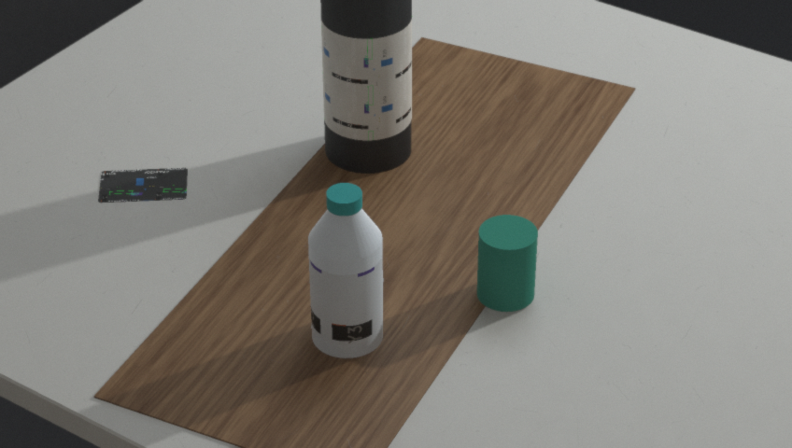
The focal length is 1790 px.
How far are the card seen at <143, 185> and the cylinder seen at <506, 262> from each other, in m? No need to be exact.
Approximately 0.4 m
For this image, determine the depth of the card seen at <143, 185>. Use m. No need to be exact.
Approximately 1.8 m
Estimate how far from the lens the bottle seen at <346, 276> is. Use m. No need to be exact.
Approximately 1.5 m
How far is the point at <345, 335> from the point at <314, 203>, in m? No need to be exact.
Approximately 0.2 m
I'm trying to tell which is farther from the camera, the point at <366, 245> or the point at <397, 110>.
The point at <397, 110>
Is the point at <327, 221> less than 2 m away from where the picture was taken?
Yes
